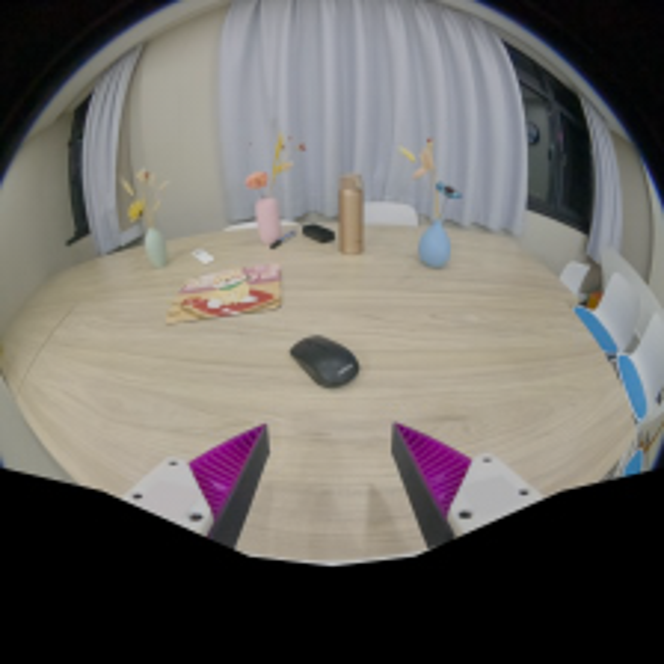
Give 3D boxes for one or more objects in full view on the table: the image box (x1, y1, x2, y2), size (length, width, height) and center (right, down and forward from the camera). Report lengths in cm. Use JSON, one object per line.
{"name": "black computer mouse", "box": [290, 335, 359, 388], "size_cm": [9.0, 5.5, 3.1], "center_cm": [-1.0, 4.3, 35.3]}

